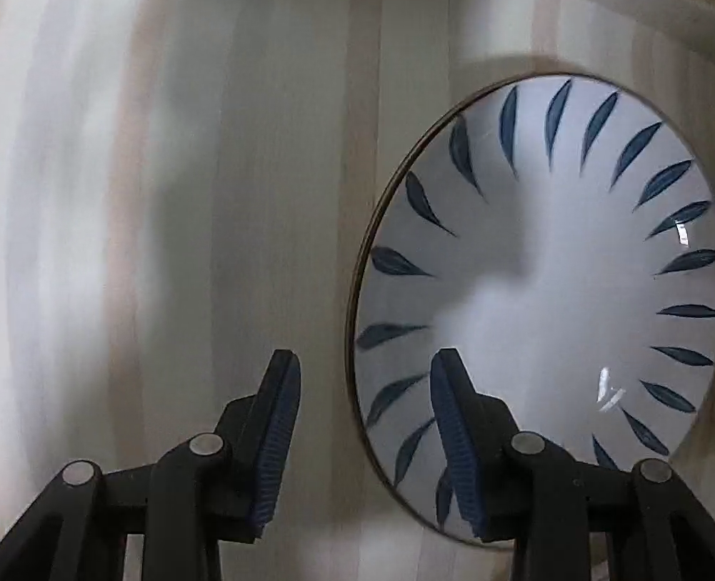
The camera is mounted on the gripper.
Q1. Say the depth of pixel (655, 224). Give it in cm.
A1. About 16.8 cm

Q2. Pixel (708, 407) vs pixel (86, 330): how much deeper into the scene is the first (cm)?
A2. About 5.6 cm

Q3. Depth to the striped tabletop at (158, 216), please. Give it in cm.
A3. About 13.5 cm

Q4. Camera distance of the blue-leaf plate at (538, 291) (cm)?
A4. About 16.0 cm

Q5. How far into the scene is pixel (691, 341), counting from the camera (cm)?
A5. About 17.7 cm

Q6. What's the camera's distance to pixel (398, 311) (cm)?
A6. About 14.8 cm

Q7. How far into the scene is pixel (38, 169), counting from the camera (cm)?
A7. About 12.5 cm

